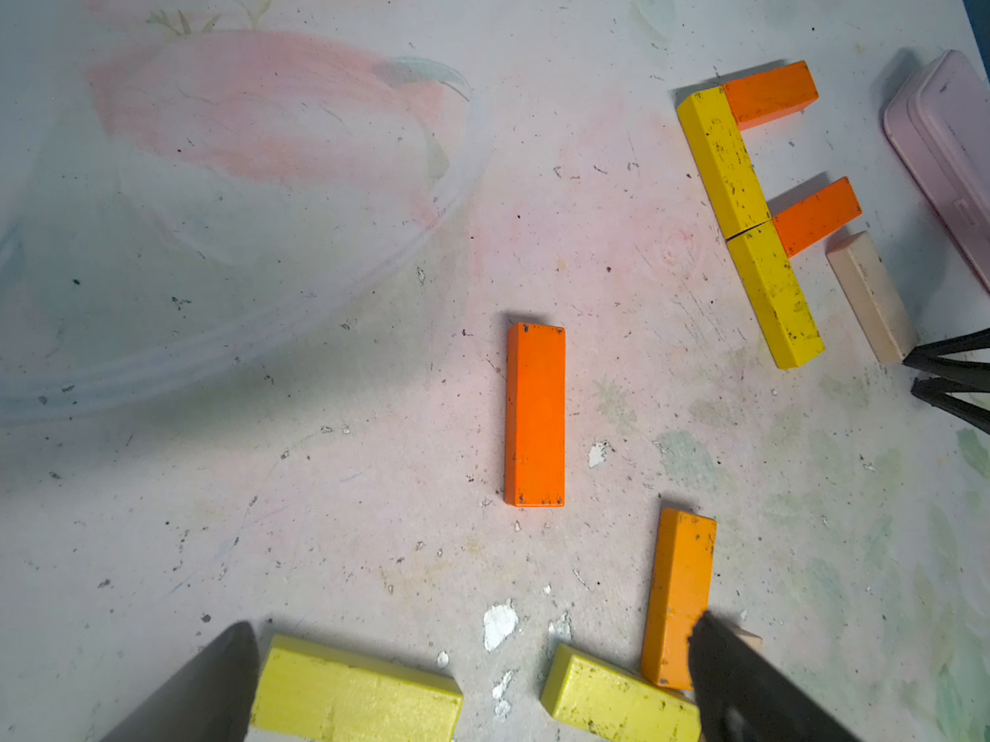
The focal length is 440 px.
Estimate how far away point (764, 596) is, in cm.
27.2
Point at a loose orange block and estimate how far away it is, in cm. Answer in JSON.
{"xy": [533, 415], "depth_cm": 22.5}
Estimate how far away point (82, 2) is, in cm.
19.8
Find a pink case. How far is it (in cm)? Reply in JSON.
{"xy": [973, 177], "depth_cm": 33.8}
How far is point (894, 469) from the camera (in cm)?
32.0
